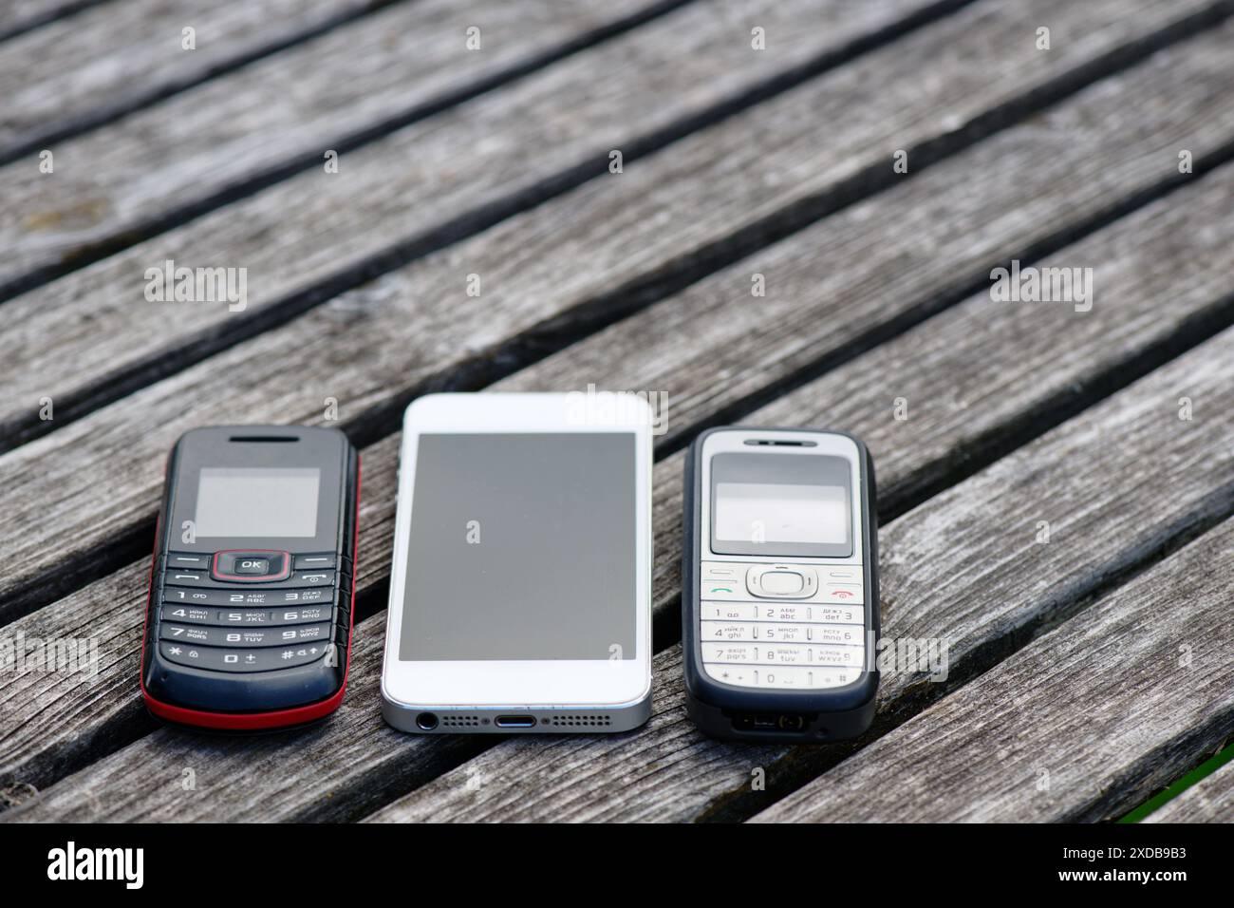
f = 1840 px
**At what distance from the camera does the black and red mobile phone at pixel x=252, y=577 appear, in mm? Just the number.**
411

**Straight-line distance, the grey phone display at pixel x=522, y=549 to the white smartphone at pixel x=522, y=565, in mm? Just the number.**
4

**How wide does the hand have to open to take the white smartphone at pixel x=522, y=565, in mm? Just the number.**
59

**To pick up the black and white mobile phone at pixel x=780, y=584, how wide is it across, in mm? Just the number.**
43

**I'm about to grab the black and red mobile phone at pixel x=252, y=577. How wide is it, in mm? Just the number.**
45

